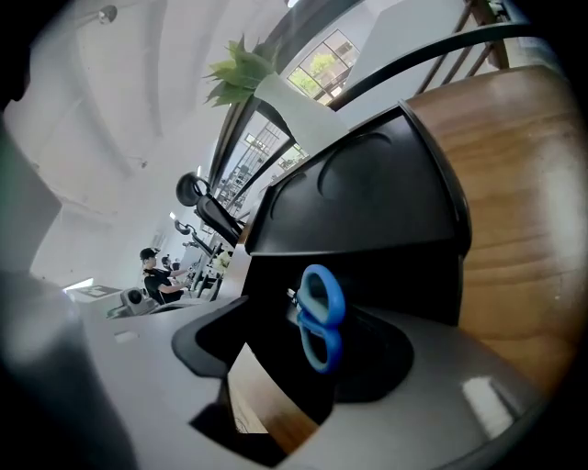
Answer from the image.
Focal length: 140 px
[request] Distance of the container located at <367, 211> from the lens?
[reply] 3.8in
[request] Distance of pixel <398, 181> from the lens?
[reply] 3.2in
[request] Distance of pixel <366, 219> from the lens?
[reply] 3.7in
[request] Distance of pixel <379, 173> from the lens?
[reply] 3.8in
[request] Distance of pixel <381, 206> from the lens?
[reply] 3.4in
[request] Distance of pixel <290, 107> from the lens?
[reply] 8.0in
